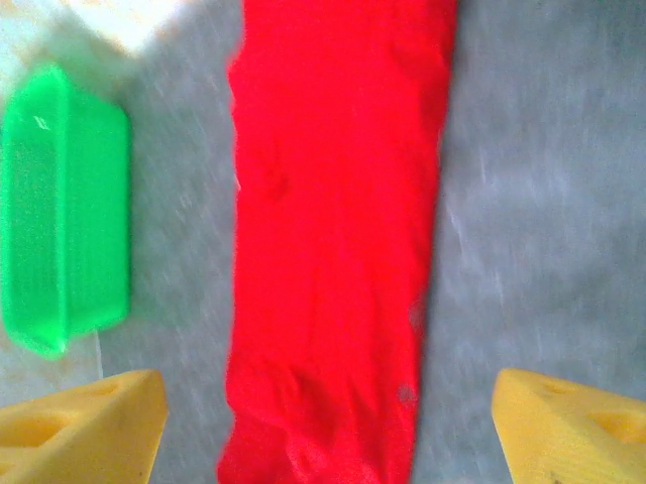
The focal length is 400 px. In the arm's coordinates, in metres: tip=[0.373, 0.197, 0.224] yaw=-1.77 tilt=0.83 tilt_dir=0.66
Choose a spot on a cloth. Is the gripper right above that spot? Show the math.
Cloth: pixel (339, 81)
Where the gripper would land: (529, 307)
Error right in the image ≈ -0.128 m
Error up in the image ≈ 0.173 m
Image right, in the arm's axes = (cos(yaw), sin(yaw)) = (cos(-1.77), sin(-1.77)) = (-0.198, -0.980)
Image up, in the arm's axes = (-sin(yaw), cos(yaw)) = (0.980, -0.198)
Move = error right * image right + error up * image up = -0.128 * (-0.198, -0.980) + 0.173 * (0.980, -0.198) = (0.195, 0.091) m
Goal = tip + move = (0.373, 0.197) + (0.195, 0.091) = (0.568, 0.288) m
Distance to move = sqrt(0.195^2 + 0.091^2) = 0.215 m
Lined up (within 0.02 m)? 0.215 >= 0.02, so no
